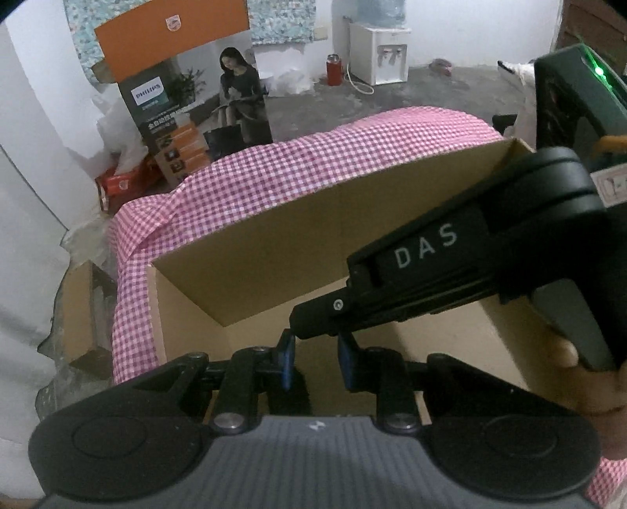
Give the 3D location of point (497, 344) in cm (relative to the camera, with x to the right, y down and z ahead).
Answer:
(16.1, 7.0, 22.1)

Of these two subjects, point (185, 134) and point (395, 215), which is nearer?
point (395, 215)

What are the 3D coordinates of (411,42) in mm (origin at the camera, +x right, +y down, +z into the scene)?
(601, -1441, 1405)

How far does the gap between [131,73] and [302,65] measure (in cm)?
111.2

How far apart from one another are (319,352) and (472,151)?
207 mm

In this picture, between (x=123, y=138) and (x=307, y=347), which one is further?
(x=123, y=138)

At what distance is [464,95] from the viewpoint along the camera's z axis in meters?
1.356

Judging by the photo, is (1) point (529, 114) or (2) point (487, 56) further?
(2) point (487, 56)

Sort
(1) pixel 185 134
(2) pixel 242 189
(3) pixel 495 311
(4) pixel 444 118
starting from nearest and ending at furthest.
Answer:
(3) pixel 495 311 → (2) pixel 242 189 → (4) pixel 444 118 → (1) pixel 185 134

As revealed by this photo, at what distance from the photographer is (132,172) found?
0.960 meters

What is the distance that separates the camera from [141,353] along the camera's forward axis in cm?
23.9

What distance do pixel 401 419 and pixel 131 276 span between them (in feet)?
1.046

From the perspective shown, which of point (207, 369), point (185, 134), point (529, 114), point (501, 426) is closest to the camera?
point (501, 426)

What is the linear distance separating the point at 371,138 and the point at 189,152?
81.7 centimetres

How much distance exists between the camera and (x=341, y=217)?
204 mm

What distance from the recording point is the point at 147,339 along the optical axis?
0.807 feet

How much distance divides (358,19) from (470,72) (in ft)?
3.217

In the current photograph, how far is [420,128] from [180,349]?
42.0 centimetres

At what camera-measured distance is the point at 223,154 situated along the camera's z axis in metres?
1.024

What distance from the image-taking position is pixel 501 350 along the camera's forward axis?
218mm

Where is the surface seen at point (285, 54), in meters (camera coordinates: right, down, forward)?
(-0.180, -1.189, 1.323)

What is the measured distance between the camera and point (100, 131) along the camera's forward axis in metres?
1.041

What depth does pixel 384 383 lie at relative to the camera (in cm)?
7.9
